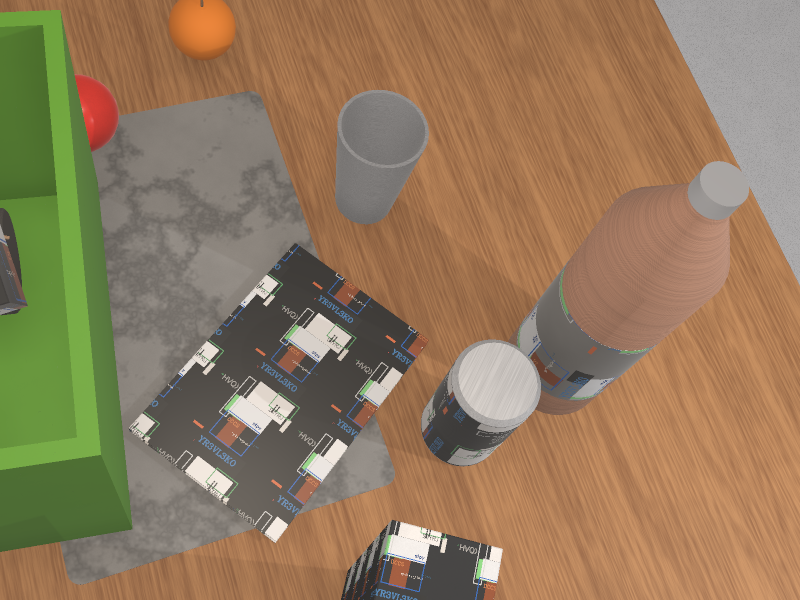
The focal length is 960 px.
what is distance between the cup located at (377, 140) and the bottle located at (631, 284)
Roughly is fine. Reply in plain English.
307 mm

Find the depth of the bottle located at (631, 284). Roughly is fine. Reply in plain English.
Roughly 600 mm from the viewpoint.

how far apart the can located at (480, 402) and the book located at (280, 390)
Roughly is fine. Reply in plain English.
It comes to 179 mm.

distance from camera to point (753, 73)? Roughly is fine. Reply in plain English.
About 2035 mm from the camera.

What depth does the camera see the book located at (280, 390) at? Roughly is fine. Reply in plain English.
Its depth is about 767 mm.

